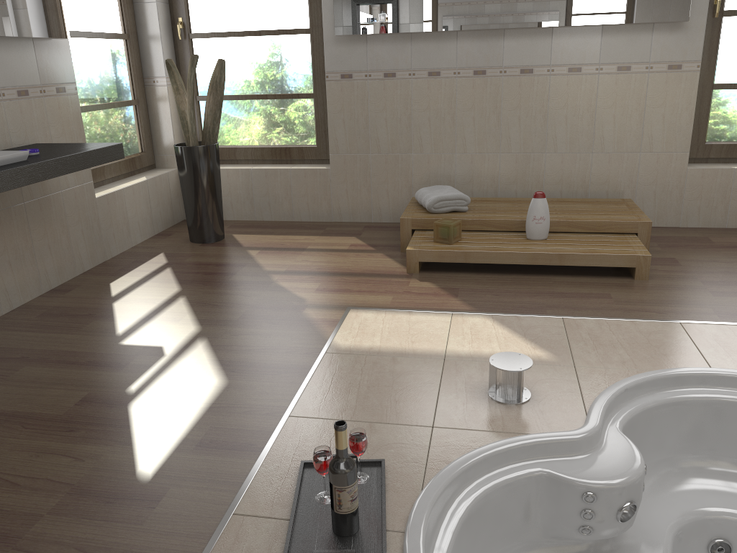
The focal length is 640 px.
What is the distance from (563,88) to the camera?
13.7ft

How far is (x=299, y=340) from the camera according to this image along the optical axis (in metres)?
2.77

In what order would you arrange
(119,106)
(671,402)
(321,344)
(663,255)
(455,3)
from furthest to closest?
(119,106) > (455,3) > (663,255) > (321,344) > (671,402)

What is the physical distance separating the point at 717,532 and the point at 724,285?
56.4 inches

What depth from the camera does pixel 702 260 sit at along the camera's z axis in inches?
143

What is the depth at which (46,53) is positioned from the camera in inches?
134

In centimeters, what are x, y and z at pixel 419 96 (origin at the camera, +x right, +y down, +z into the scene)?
(35, -123, 437)

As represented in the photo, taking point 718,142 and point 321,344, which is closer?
point 321,344

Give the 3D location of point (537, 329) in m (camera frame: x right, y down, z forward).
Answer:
(0.74, 0.23, 2.80)

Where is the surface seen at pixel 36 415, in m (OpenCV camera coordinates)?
(-1.16, 0.49, 2.23)

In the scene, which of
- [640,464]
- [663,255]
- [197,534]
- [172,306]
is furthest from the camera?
[663,255]

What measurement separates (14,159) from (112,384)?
41.7 inches

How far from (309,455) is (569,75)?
324cm

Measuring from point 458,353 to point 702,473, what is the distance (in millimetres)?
1000

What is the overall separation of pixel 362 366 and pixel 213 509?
915 millimetres

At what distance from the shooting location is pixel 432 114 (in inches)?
173

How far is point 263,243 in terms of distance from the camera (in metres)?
4.26

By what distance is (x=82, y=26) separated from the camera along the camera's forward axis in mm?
3997

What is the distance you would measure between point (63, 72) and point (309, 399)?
2.51 meters

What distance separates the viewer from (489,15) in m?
4.05

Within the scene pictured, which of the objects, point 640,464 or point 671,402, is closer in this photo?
point 640,464

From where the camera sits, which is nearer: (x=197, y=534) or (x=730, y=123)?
(x=197, y=534)

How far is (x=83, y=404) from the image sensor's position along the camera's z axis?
230 centimetres
